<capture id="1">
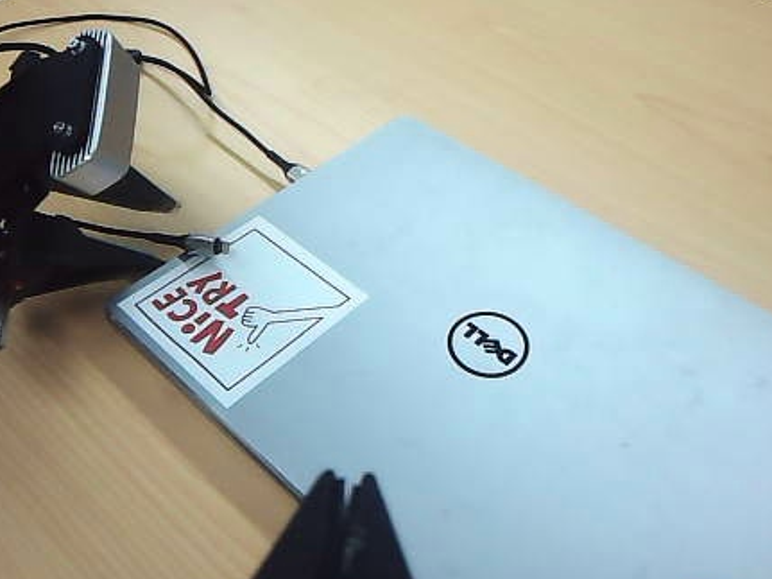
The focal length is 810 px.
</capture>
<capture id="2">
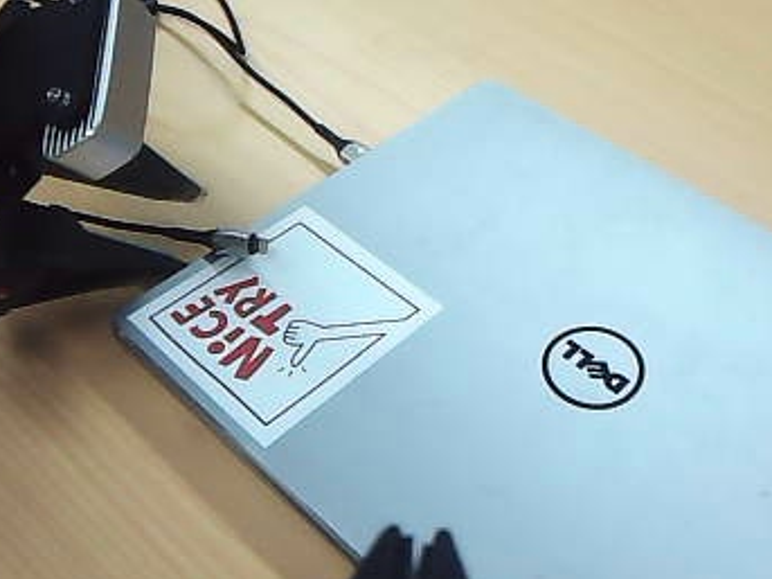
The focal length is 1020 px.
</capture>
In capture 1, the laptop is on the right.
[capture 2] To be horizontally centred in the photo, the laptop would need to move left.
